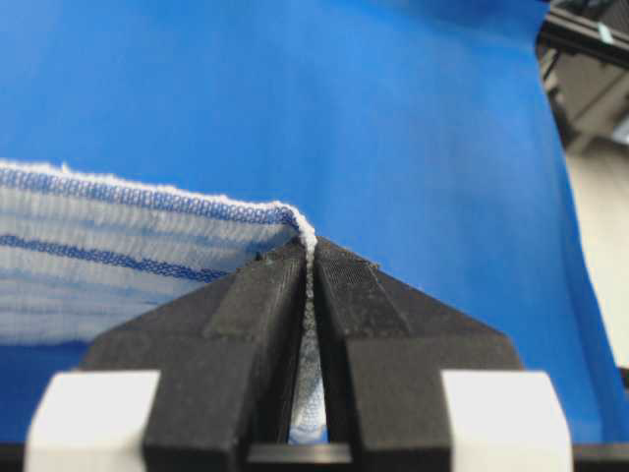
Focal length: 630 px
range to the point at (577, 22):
19.6 inches
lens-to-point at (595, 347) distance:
13.2 inches
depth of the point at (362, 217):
13.2 inches
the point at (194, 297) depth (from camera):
4.4 inches
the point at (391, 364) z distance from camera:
3.5 inches
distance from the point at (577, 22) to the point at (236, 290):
18.9 inches
